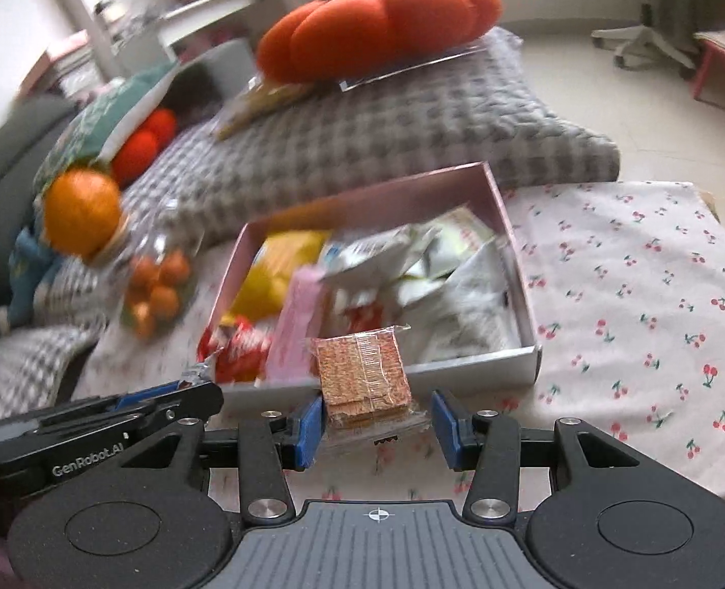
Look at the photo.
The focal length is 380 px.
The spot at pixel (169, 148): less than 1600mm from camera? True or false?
True.
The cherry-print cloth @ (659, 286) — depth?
227mm.
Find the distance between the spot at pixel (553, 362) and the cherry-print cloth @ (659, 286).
114mm.
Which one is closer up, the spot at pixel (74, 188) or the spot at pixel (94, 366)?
The spot at pixel (74, 188).
